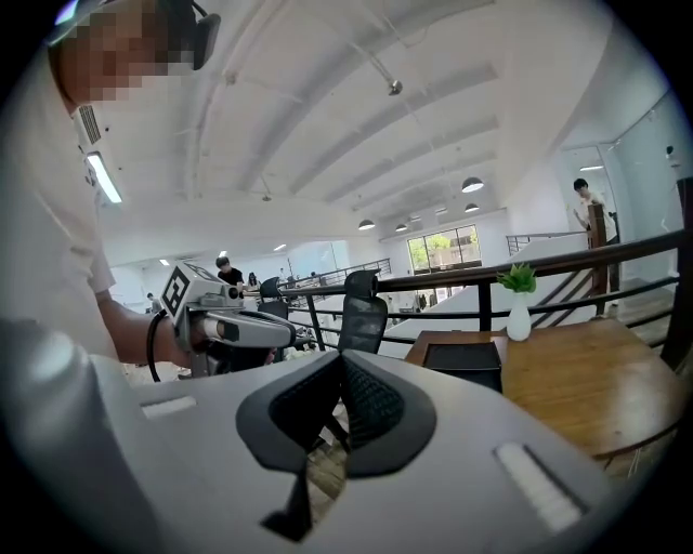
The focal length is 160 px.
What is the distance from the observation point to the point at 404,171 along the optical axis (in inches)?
168.71

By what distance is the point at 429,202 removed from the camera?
5729 mm

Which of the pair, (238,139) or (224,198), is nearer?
(238,139)

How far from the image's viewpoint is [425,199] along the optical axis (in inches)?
223.84

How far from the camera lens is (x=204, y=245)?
361.4 centimetres

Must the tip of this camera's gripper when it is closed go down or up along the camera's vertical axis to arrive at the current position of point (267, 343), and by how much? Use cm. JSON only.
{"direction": "down", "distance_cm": 2.4}

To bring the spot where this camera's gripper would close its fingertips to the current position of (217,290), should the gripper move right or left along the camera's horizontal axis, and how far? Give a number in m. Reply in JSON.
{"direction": "left", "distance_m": 0.166}

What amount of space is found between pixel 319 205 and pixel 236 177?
300.1cm

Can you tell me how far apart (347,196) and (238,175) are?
3.462 m

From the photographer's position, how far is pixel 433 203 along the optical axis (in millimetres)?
5728

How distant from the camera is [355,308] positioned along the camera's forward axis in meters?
0.967

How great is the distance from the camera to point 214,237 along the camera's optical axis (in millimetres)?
3794

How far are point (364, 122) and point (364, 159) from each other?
1.201 metres

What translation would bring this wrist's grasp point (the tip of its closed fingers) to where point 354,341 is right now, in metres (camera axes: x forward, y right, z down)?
(0.792, 0.074, 0.348)

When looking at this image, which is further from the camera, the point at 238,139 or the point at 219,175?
the point at 219,175

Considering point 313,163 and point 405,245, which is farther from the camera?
point 405,245

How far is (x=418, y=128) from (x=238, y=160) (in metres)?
3.885

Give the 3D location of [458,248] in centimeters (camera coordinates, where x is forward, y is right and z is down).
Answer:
(590.8, 475.1, -96.2)

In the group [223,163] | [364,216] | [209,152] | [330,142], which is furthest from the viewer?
[364,216]

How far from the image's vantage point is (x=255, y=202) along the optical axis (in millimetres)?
4363

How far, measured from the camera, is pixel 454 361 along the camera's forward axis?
17.01 inches

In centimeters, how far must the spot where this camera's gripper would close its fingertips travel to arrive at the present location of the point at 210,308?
16.1

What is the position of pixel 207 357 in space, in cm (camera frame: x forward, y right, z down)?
(15.8, -17.1, 10.9)

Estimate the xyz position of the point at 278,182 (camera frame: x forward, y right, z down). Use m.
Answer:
(4.054, -1.773, -2.477)

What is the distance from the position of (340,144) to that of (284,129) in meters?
1.407

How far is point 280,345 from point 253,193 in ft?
16.335

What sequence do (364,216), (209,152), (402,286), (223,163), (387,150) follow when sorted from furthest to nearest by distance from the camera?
(364,216)
(387,150)
(223,163)
(209,152)
(402,286)
